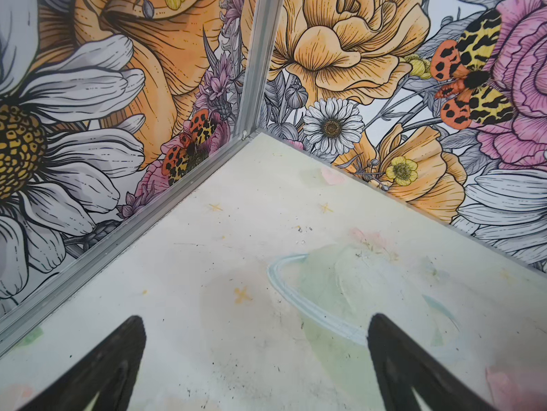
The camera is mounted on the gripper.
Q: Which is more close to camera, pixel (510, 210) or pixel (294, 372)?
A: Pixel (294, 372)
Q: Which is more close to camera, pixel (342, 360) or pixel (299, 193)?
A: Pixel (342, 360)
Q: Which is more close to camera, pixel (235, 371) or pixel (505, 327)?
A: Pixel (235, 371)
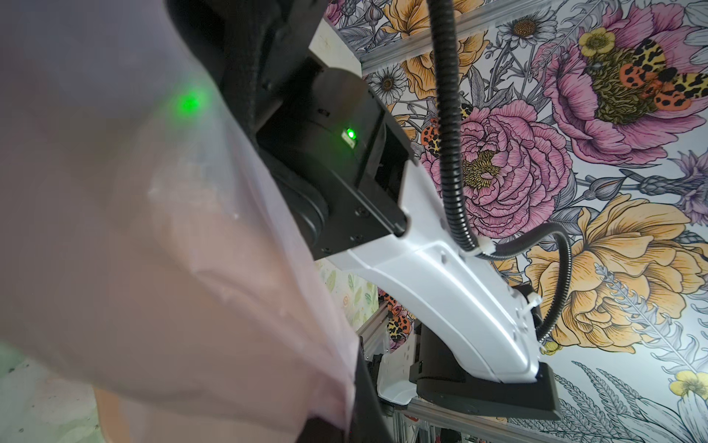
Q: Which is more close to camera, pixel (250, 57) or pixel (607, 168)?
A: Pixel (250, 57)
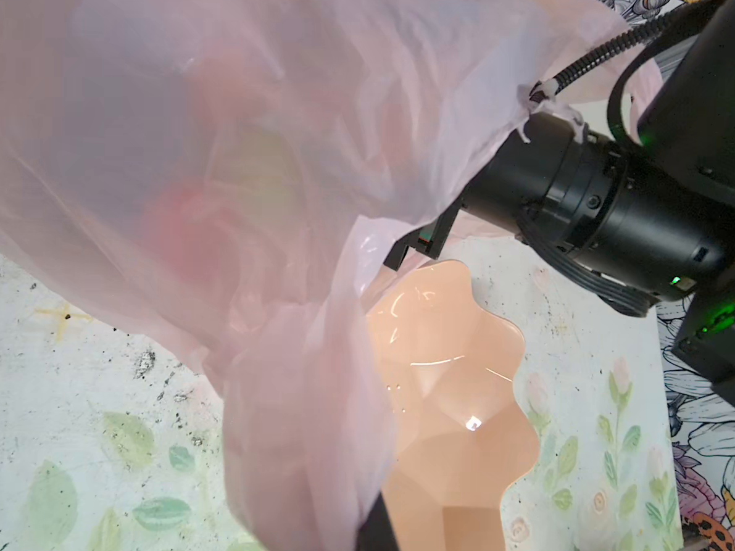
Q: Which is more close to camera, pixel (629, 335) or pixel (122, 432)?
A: Pixel (122, 432)
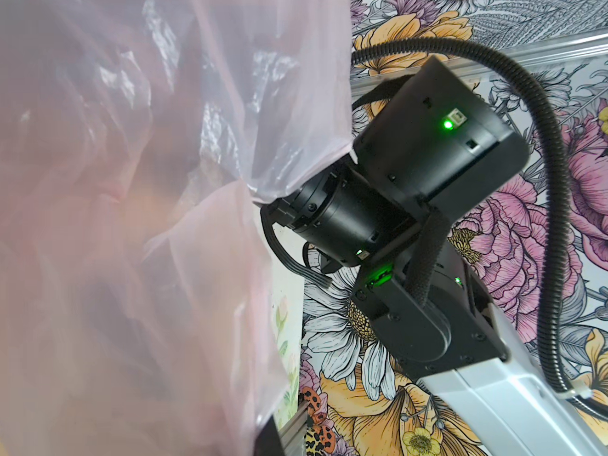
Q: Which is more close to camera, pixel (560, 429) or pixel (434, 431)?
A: Pixel (560, 429)
